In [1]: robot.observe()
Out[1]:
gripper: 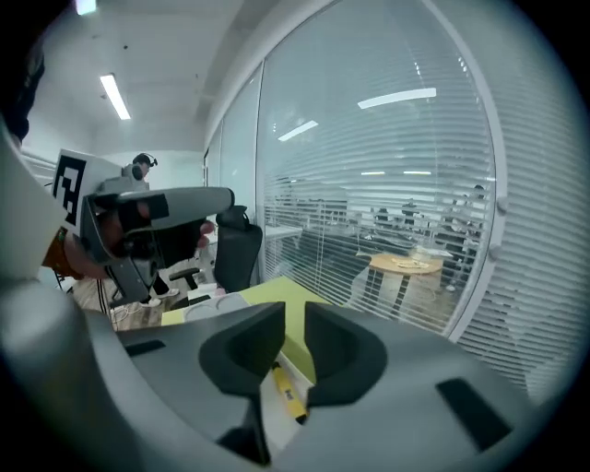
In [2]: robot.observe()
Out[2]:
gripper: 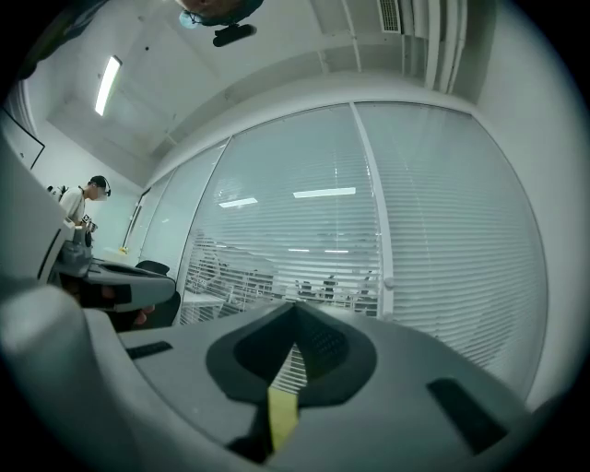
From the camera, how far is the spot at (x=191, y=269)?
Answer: 68.8 centimeters
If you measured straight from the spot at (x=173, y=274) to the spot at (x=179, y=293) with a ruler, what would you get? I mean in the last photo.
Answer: 16.4 centimeters
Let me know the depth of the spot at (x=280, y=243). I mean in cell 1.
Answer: 78.5 centimeters
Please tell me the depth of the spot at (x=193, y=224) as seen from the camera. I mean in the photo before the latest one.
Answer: 12.0 centimeters
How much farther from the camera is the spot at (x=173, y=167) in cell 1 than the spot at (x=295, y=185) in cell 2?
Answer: 171.8 centimeters
